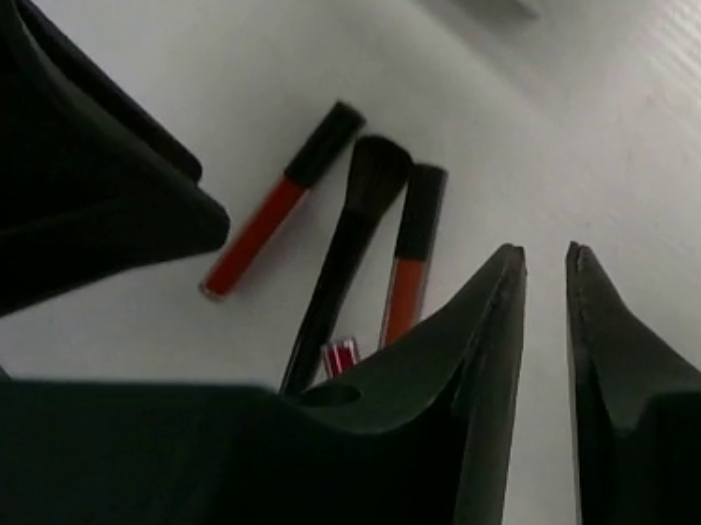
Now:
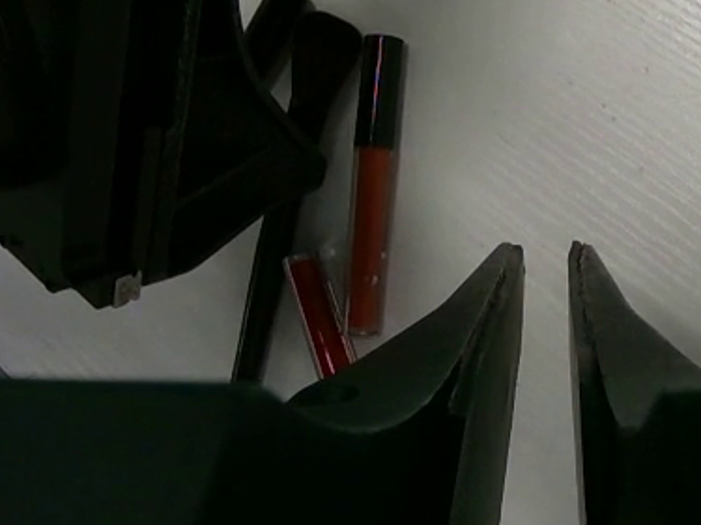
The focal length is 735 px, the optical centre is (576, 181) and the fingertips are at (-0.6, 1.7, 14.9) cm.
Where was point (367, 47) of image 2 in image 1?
[413, 175]
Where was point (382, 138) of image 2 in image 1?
[417, 251]
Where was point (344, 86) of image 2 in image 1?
[392, 207]
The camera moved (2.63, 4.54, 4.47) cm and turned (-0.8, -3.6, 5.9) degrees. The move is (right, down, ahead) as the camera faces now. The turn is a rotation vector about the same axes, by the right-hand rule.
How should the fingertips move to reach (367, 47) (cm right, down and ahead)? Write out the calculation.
Same point in image 1: (413, 175)
Lens distortion: small
With the camera's turn undone = (413, 175) rotated by (0.8, 3.6, -5.9) degrees = (460, 179)
Disparity in y = 179 - 47 = 132 px
Pixels from centre = 179 - 181 = -2 px
Depth = (focal length * move down - pixels from centre * move ahead) / disparity = (735 * 4.54 - (-2) * 4.47) / 132 = (3336.9 - (-8.94)) / 132 = 3345.84 / 132 = 25.3 cm
Right of the camera = (x - centre x) * depth / focal length = (367 - 576) * 25.3 / 735 = -7.2 cm
Down from the camera = (y - centre y) * depth / focal length = (47 - 181) * 25.3 / 735 = -4.6 cm
From the fingertips = (right, down, depth) - fingertips = (-7.2, -4.6, 25.3) - (-0.6, 1.7, 14.9) = (-6.6, -6.3, 10.4) cm
Between the fingers? no
